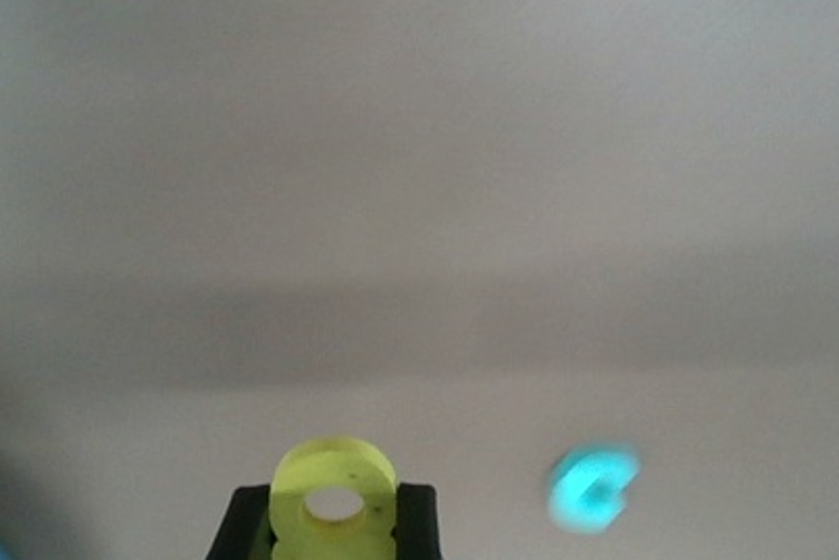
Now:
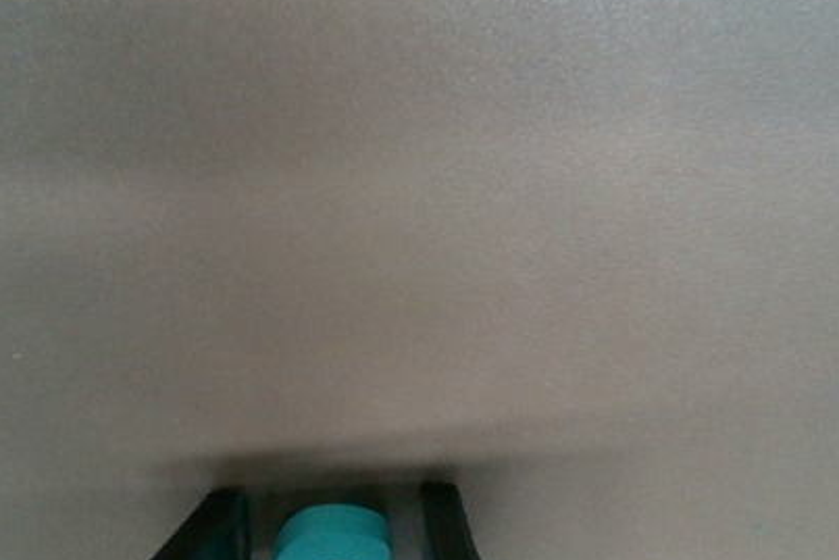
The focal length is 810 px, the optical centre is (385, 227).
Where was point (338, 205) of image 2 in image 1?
[623, 262]
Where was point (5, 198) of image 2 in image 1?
[435, 255]
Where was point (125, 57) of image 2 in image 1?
[514, 182]
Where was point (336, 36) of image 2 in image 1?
[633, 171]
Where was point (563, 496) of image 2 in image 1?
[738, 432]
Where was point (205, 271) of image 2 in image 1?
[541, 297]
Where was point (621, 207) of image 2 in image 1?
[790, 266]
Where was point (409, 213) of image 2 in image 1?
[663, 267]
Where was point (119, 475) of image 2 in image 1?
[474, 410]
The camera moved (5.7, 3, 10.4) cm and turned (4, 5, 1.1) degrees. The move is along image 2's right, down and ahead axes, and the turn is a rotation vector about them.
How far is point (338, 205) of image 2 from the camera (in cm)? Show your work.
In image 1: (623, 262)
Lens distortion: small
Corrected for the turn = (623, 262) rotated by (-4, -5, -1.1) degrees = (550, 314)
Disparity in x = 550 - 338 = 212 px
Pixels from centre = 550 - 385 = 165 px
Depth = (focal length × move right - pixels from centre × move ahead) / disparity = (810 × 5.7 - 165 × 10.4) / 212 = (4617 - 1716) / 212 = 2901 / 212 = 13.7 cm
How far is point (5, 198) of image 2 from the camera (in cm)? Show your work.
In image 1: (435, 255)
Lens distortion: small
Corrected for the turn = (435, 255) rotated by (-4, -5, -1.1) degrees = (365, 311)
Disparity in x = 365 - 5 = 360 px
Pixels from centre = 365 - 385 = -20 px
Depth = (focal length × move right - pixels from centre × move ahead) / disparity = (810 × 5.7 - (-20) × 10.4) / 360 = (4617 - (-208)) / 360 = 4825 / 360 = 13.4 cm
